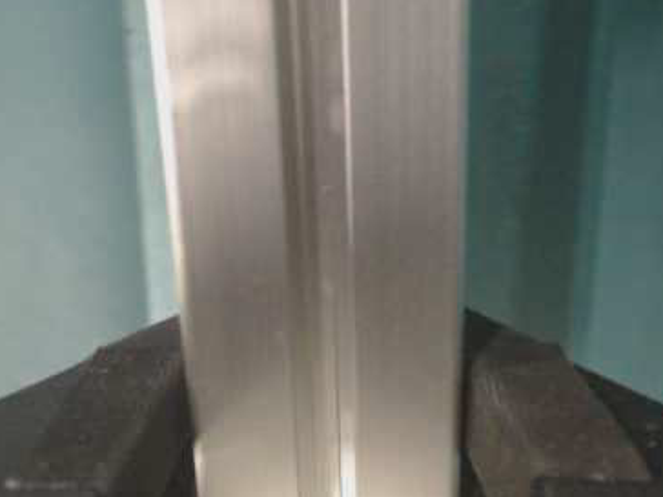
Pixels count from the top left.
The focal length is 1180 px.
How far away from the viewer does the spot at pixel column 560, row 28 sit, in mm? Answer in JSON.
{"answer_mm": 196}
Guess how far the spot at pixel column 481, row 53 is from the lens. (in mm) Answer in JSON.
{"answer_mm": 196}
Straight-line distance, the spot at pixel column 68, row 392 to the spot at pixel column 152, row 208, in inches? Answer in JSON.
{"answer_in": 4}
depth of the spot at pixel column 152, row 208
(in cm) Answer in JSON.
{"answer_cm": 21}
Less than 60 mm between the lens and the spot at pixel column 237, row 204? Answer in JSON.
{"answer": false}
